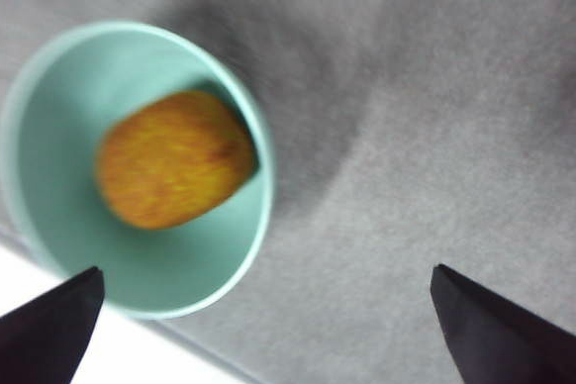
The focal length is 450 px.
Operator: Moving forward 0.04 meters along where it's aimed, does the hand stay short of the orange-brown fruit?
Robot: yep
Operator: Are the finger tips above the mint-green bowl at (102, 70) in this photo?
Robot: Nope.
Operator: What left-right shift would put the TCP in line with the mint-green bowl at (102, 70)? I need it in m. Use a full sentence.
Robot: Centering the tool tip on the mint-green bowl calls for a sideways translation of 0.074 meters left.
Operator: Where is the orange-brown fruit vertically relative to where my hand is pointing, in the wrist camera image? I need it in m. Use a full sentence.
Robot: Aligning the fingers with the orange-brown fruit, as seen in the wrist camera, takes a vertical move of 0.011 meters up.
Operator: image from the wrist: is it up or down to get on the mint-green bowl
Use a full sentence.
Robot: For pointing at the mint-green bowl, the required shift in the wrist image is up.
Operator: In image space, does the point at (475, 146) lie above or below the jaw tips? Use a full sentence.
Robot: In the photo, the point at (475, 146) is above the jaw tips.
